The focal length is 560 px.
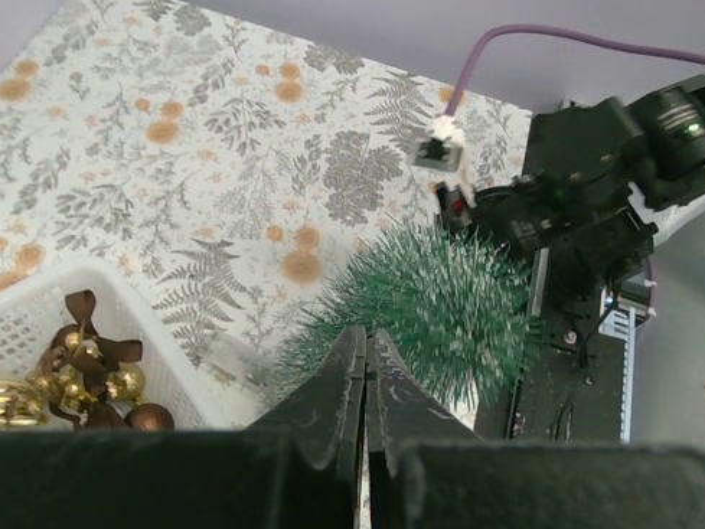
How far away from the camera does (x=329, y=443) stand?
0.245 feet

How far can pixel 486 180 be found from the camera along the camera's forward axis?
2.498 ft

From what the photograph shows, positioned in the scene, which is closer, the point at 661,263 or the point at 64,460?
the point at 64,460

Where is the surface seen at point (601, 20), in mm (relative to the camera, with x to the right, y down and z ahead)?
(333, -325, 735)

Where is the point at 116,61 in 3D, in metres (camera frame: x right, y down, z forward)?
(-0.327, -0.282, 0.787)

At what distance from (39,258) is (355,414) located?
64.6cm

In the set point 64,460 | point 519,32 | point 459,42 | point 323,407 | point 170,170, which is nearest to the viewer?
point 64,460

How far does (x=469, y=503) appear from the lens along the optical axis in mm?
31

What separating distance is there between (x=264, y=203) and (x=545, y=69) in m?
0.47

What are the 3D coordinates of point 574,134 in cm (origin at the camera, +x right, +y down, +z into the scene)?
(15.1, -8.8, 37.6)

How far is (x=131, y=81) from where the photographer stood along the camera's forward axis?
77.1cm

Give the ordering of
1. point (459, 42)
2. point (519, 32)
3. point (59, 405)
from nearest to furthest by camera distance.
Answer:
point (59, 405) < point (519, 32) < point (459, 42)

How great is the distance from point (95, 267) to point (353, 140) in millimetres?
382

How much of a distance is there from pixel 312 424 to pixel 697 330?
2.432ft

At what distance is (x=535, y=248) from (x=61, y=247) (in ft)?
1.69

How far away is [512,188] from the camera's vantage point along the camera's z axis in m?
0.46

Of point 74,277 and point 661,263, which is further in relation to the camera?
point 661,263

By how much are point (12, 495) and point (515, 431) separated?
621 mm

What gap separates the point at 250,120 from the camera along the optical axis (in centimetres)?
76.3

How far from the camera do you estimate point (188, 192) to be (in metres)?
0.70

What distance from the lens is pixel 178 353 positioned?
0.49 meters

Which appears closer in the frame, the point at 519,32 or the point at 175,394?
the point at 175,394

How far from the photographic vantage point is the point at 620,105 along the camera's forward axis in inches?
14.69
